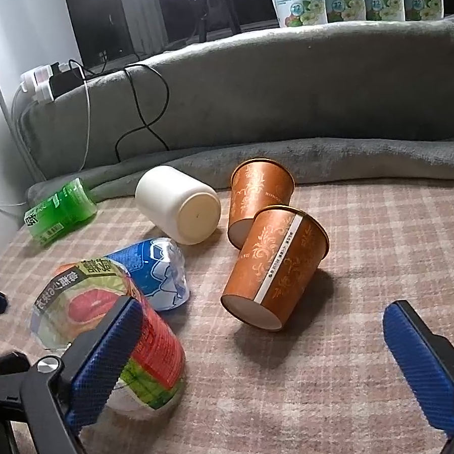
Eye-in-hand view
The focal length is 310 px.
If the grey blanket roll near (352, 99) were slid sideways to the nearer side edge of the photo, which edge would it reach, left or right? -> right
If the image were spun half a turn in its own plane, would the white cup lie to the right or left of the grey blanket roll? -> right
